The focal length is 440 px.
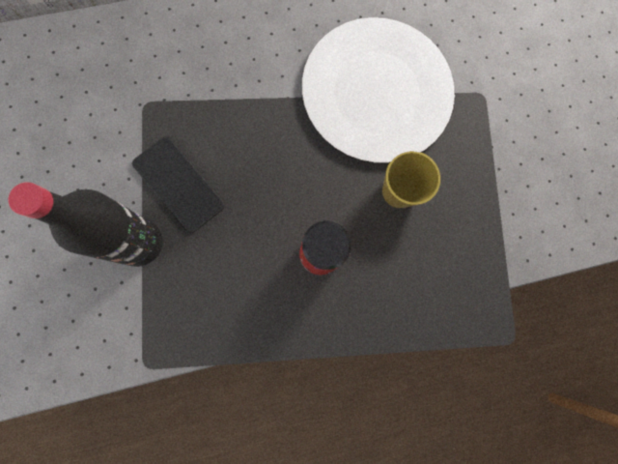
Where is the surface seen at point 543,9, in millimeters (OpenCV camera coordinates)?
(424, -403, 797)

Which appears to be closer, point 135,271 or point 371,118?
point 135,271

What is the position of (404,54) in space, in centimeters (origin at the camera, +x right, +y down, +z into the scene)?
(16.4, -30.5, 76.0)

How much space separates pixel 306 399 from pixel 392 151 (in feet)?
2.84

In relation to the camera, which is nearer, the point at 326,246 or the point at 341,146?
the point at 326,246

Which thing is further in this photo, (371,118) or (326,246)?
(371,118)

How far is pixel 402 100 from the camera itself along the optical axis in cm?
75.1

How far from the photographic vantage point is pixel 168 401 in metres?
1.29

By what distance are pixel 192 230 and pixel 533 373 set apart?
3.846 feet

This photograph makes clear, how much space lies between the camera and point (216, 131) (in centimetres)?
73.1

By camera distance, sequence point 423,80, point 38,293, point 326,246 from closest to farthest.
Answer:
1. point 326,246
2. point 38,293
3. point 423,80

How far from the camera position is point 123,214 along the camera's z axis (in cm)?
53.7

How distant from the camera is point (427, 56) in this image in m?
0.76

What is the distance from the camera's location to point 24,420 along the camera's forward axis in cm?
126.3

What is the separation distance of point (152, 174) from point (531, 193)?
625 mm

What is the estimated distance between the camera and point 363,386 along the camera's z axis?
1.32 meters

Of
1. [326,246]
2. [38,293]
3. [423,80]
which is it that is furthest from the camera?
[423,80]

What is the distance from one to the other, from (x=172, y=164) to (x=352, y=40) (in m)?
0.37

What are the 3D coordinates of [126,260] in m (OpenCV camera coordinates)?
(-0.250, 0.039, 0.612)

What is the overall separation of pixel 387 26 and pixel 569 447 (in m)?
1.31

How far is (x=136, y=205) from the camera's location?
0.71m

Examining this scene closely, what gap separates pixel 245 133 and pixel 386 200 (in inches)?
10.08

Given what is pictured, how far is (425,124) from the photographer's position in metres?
0.74
